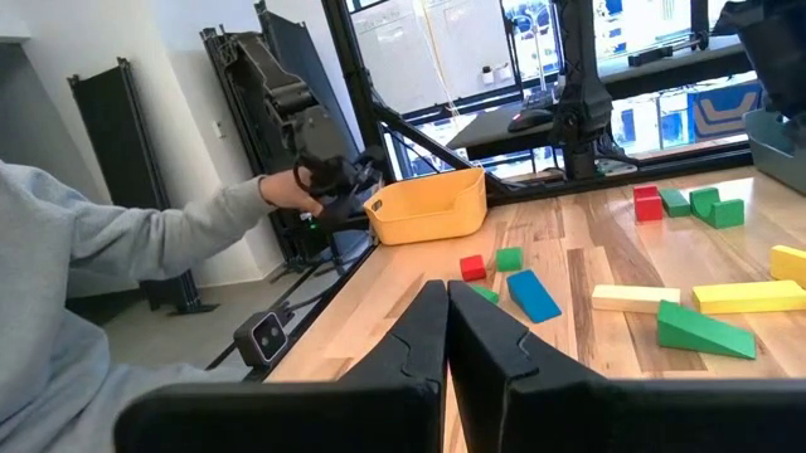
Q: Which way is the green block at x=689, y=331, left or right of the gripper jaws?
A: Right.
Q: Report fingertip-to-narrow yellow wooden bar block at x=782, y=264 range.
A: ~0.404 m.
